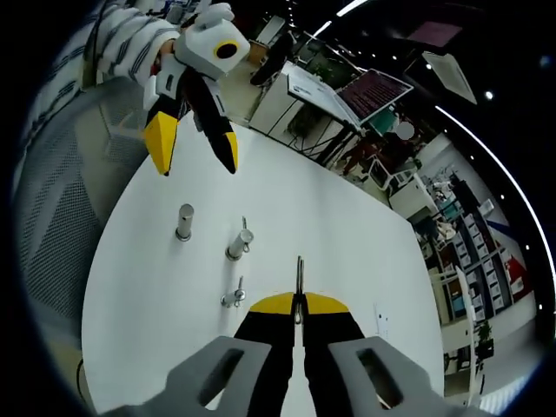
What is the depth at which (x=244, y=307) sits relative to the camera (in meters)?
0.237

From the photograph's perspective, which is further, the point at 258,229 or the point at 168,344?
the point at 258,229

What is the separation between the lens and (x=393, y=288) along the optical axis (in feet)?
1.536

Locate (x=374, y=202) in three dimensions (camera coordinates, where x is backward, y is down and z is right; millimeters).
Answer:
(-722, -41, 361)

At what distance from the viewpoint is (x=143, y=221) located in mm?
213

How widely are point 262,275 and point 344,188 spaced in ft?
1.467

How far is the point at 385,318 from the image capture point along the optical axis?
379mm

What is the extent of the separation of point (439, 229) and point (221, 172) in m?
4.193

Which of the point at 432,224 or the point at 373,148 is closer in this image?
the point at 373,148

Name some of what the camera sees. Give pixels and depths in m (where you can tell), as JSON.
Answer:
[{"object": "bare metal pin", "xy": [184, 221], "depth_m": 0.207}, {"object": "cotter pin", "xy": [300, 276]}]

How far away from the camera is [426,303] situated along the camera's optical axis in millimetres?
561

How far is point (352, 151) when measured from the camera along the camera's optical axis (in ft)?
7.386

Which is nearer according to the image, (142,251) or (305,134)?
(142,251)

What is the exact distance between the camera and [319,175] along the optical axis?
0.563m

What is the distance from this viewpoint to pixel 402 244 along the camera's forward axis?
682mm

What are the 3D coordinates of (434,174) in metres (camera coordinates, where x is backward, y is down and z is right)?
(-4.348, -1.201, 4.544)

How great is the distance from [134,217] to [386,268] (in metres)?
0.637

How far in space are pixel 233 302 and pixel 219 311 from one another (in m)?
0.036
